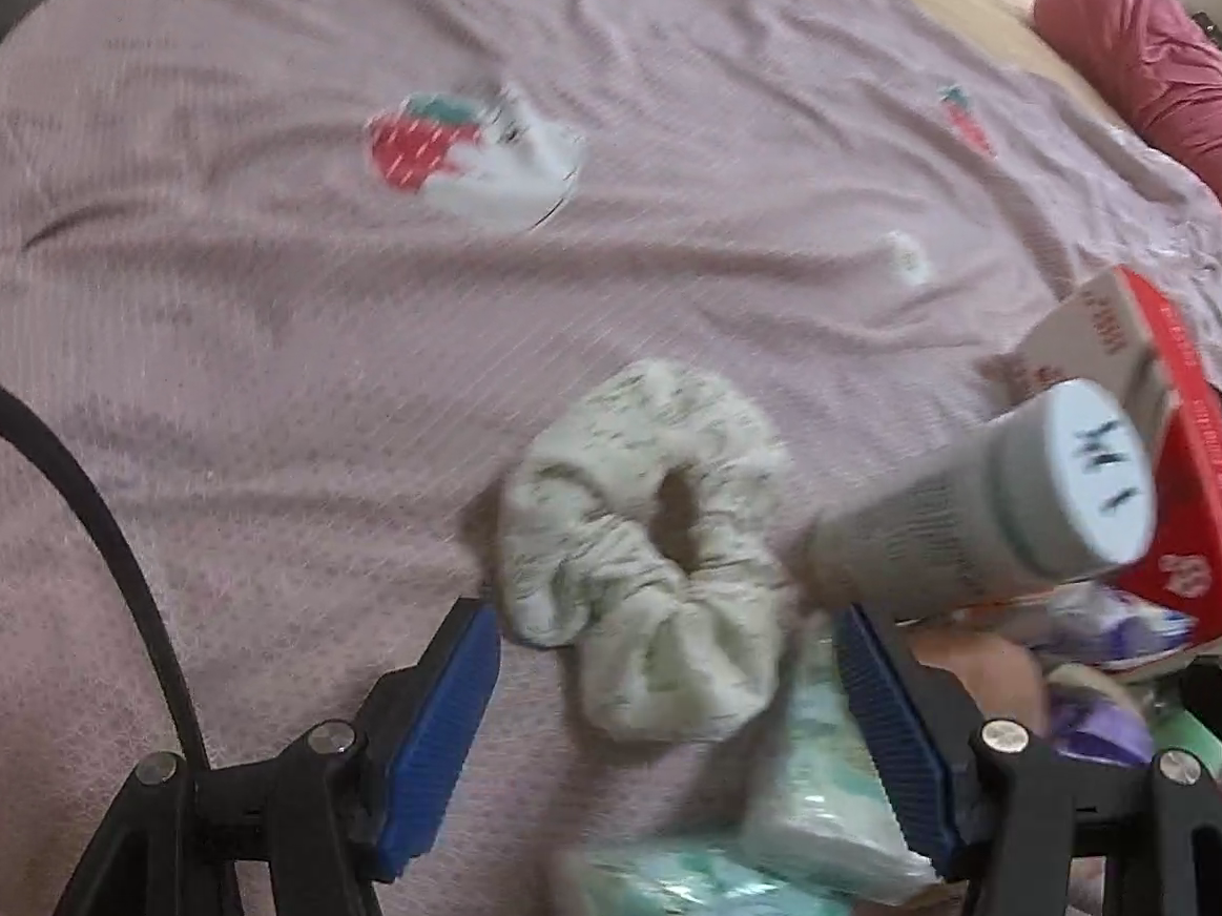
Which sideways nudge to the pale scrunchie is the risky one with the white bottle near [1034, 501] nearby, left or right from the camera's view?
Answer:
right
After the wrist spins the camera 360 degrees about its viewing axis, where does the white bottle near [1034, 501] appear, right or left?
Answer:
right
